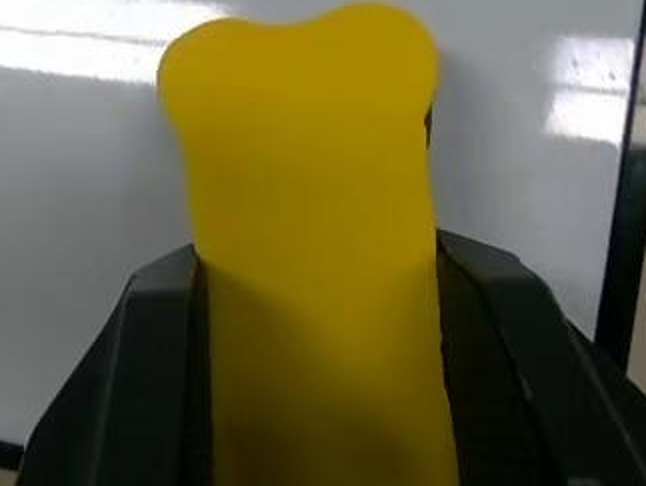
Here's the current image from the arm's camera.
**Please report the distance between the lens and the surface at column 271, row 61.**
~94 millimeters

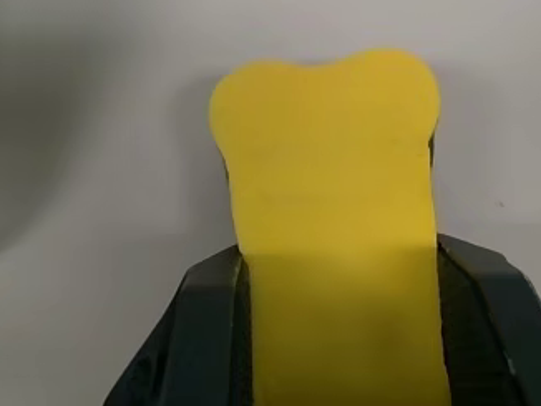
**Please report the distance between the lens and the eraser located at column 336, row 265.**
~87 millimeters

